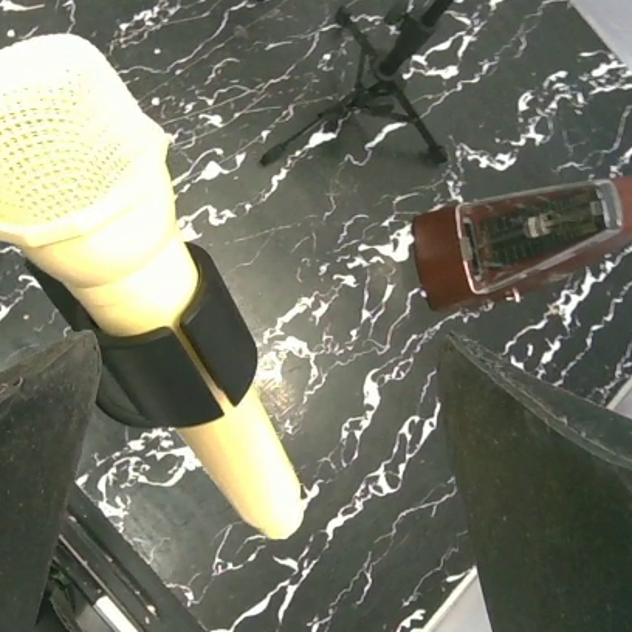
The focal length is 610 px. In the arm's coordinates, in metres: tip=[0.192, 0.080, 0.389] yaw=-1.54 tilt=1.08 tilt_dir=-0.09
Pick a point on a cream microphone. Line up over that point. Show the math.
Cream microphone: at (61, 155)
Spot straight below the gripper: (234, 356)
Error right in the picture ≈ -0.050 m
Error up in the picture ≈ 0.041 m
Picture right, in the arm's axes = (cos(yaw), sin(yaw)) = (cos(-1.54), sin(-1.54)) = (0.031, -1.000)
Picture up, in the arm's axes = (-sin(yaw), cos(yaw)) = (1.000, 0.031)
Move = error right × picture right + error up × picture up = -0.050 × (0.031, -1.000) + 0.041 × (1.000, 0.031) = (0.039, 0.051) m
Target = tip + move = (0.192, 0.080) + (0.039, 0.051) = (0.231, 0.131) m
Length of the move = √(0.039² + 0.051²) = 0.064 m
Lined up before moving (within 0.02 m)? 0.064 ≥ 0.02, so no
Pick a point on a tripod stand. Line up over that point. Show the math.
Tripod stand: at (378, 93)
Spot straight below the gripper: (234, 356)
Error right in the picture ≈ 0.160 m
Error up in the picture ≈ 0.235 m
Picture right, in the arm's axes = (cos(yaw), sin(yaw)) = (cos(-1.54), sin(-1.54)) = (0.031, -1.000)
Picture up, in the arm's axes = (-sin(yaw), cos(yaw)) = (1.000, 0.031)
Move = error right × picture right + error up × picture up = 0.160 × (0.031, -1.000) + 0.235 × (1.000, 0.031) = (0.240, -0.153) m
Target = tip + move = (0.192, 0.080) + (0.240, -0.153) = (0.432, -0.073) m
Length of the move = √(0.240² + (-0.153)²) = 0.285 m
Lined up before moving (within 0.02 m)? 0.285 ≥ 0.02, so no
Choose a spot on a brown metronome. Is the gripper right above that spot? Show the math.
Brown metronome: at (498, 248)
Spot straight below the gripper: (234, 356)
Error right in the picture ≈ 0.255 m
Error up in the picture ≈ 0.104 m
Picture right, in the arm's axes = (cos(yaw), sin(yaw)) = (cos(-1.54), sin(-1.54)) = (0.031, -1.000)
Picture up, in the arm's axes = (-sin(yaw), cos(yaw)) = (1.000, 0.031)
Move = error right × picture right + error up × picture up = 0.255 × (0.031, -1.000) + 0.104 × (1.000, 0.031) = (0.112, -0.252) m
Target = tip + move = (0.192, 0.080) + (0.112, -0.252) = (0.304, -0.172) m
Length of the move = √(0.112² + (-0.252)²) = 0.276 m
Lined up (within 0.02 m)? 0.276 ≥ 0.02, so no
